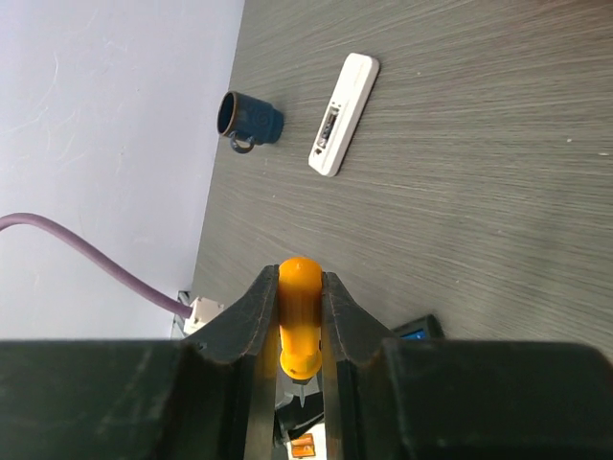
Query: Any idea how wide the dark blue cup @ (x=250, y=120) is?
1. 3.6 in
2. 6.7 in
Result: 1.
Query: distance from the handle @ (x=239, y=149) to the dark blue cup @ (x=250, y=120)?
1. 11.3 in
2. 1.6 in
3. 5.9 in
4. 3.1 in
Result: 2.
